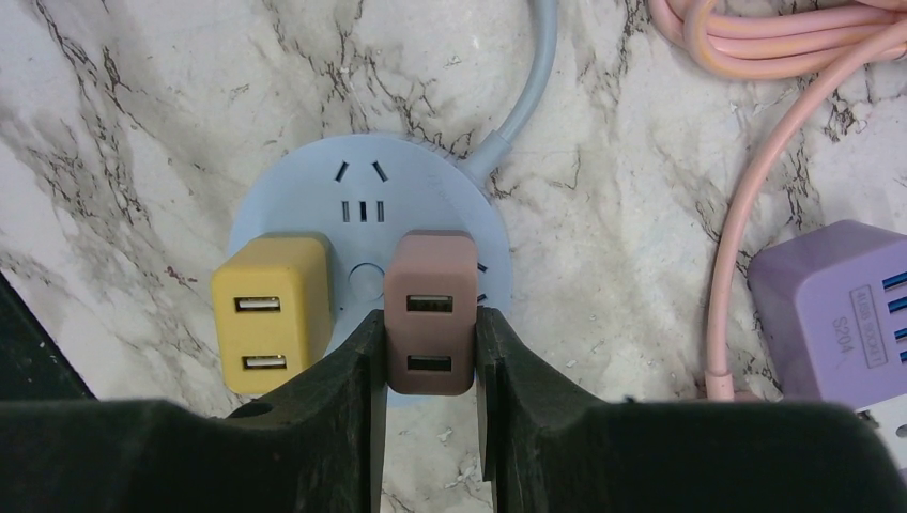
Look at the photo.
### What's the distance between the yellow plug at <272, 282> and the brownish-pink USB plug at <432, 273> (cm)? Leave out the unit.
4.5

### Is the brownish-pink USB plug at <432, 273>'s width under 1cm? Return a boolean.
False

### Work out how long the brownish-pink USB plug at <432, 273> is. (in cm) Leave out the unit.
5.2

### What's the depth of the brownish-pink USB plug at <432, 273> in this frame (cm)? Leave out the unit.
12.4

